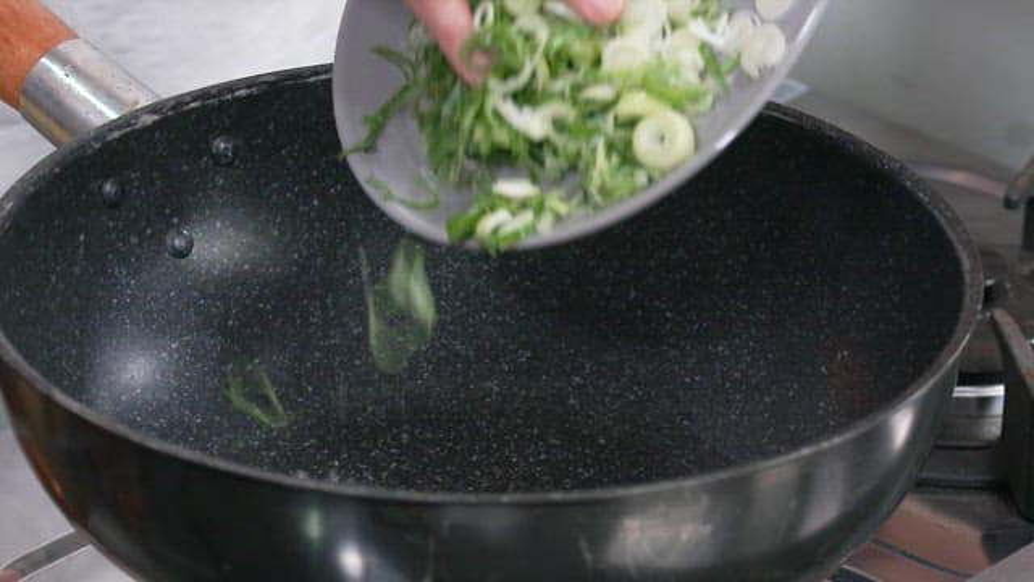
Input: Would the metal ferrule make it through a 6 centimetres-wide passage? True or false?
Output: True.
Input: If you measured straight from the metal ferrule at (78, 91) to the chopped green onion at (254, 395) with a ruler, what would you get? (in cm)
Output: 11.6
Input: What's the depth to the metal ferrule? (in cm)
Output: 65.7
Input: Quick question, how long is the chopped green onion at (254, 395)? (in cm)
Output: 2.6
